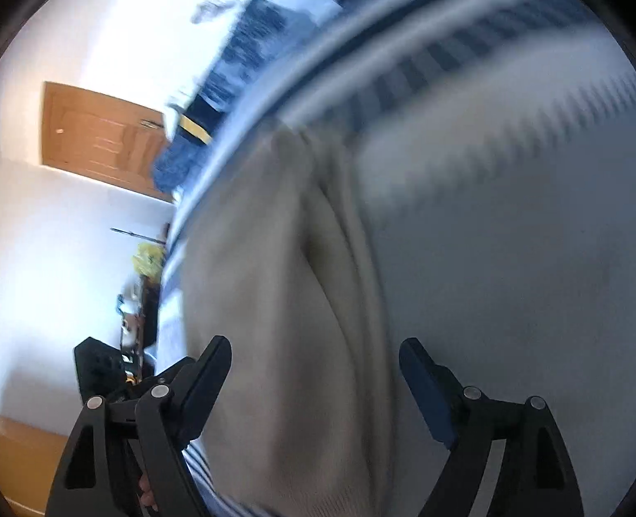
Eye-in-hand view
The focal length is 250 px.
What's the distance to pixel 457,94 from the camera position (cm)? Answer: 13.9 cm
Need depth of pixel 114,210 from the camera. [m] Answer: 1.830 m
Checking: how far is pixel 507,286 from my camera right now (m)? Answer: 0.097 m
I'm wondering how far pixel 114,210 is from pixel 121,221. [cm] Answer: 15.2 cm
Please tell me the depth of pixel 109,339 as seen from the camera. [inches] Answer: 55.5 in
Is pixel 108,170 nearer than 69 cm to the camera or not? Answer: nope
